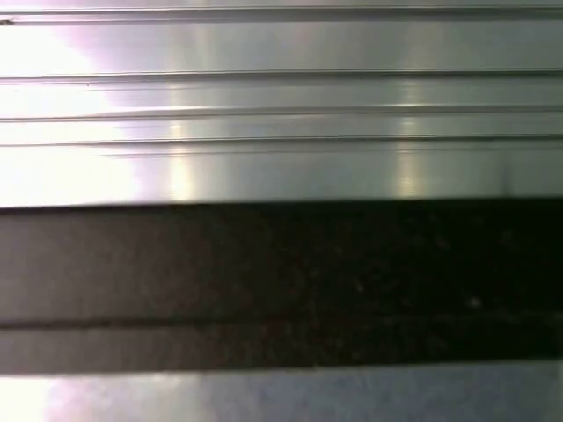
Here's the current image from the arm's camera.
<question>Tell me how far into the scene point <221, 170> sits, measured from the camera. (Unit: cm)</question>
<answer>20</answer>
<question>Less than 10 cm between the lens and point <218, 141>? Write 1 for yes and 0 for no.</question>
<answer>0</answer>
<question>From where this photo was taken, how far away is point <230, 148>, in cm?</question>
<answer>20</answer>
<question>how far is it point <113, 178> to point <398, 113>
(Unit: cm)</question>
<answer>17</answer>
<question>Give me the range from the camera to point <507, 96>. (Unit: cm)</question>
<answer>20</answer>
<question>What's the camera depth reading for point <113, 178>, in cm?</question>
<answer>20</answer>
